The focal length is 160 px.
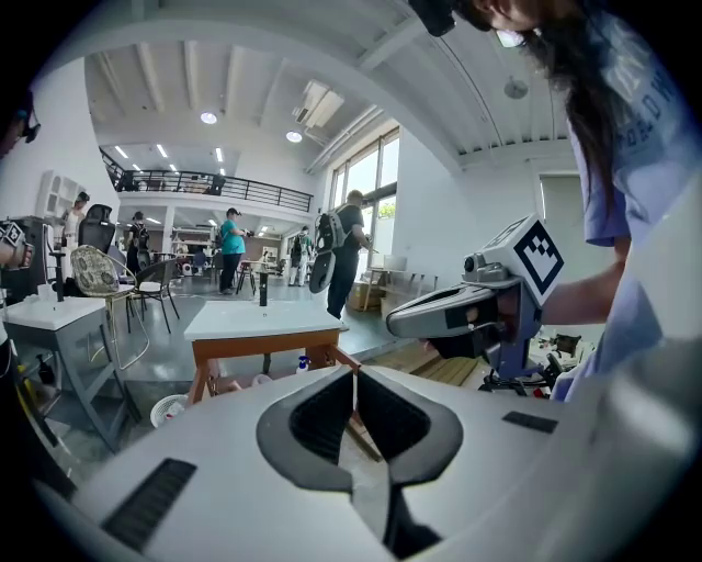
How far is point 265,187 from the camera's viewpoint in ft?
16.811

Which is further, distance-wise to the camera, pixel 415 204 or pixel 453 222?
pixel 415 204

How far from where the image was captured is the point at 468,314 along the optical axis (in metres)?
0.132

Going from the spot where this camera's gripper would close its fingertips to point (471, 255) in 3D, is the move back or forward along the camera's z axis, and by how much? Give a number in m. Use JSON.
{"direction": "forward", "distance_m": 0.064}

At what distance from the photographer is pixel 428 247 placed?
7.976ft

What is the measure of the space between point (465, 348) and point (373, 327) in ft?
6.421

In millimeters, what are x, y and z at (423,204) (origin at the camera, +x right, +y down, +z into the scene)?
(1155, -1309, 2451)

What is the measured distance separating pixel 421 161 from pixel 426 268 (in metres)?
1.895

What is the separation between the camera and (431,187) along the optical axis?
2310 millimetres

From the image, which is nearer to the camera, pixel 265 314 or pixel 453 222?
pixel 265 314

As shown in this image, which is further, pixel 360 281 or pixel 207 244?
pixel 207 244

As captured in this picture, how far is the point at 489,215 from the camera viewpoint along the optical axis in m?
1.695

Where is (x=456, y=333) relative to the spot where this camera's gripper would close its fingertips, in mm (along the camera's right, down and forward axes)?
(88, -8, 27)

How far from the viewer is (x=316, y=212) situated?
591.0 centimetres

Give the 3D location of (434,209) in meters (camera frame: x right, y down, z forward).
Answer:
(1.266, -1.173, 2.302)

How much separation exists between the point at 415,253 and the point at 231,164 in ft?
21.729

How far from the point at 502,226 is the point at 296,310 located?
95.55 inches

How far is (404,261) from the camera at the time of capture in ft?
8.420

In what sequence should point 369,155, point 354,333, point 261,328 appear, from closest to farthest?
point 261,328 → point 354,333 → point 369,155

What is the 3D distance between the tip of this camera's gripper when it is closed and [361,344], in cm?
156.6

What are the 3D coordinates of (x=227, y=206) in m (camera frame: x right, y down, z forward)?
(-4.320, -2.666, 4.594)

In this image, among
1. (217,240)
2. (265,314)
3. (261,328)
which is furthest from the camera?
(217,240)

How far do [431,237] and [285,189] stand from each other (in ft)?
18.591

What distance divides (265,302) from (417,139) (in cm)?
359.7

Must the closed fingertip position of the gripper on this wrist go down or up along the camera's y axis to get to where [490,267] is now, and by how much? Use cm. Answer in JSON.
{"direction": "up", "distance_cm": 7.1}

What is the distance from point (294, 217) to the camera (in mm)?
5936

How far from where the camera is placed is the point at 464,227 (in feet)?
6.486
